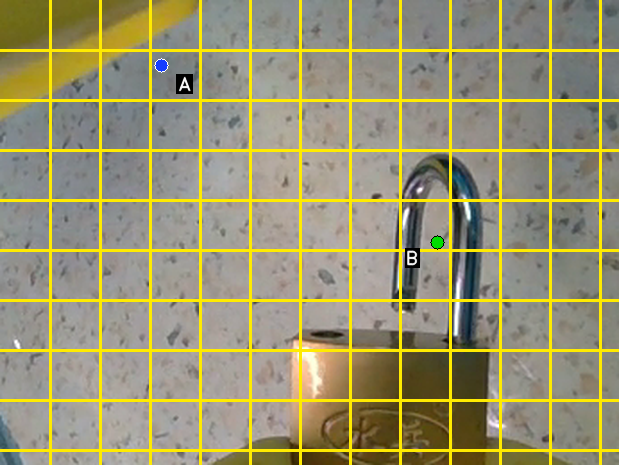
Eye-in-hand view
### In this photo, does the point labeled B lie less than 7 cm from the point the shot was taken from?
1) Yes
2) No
2

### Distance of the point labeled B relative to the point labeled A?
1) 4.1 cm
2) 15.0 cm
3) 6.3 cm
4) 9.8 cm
4

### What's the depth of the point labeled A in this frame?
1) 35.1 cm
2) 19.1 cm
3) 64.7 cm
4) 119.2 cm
2

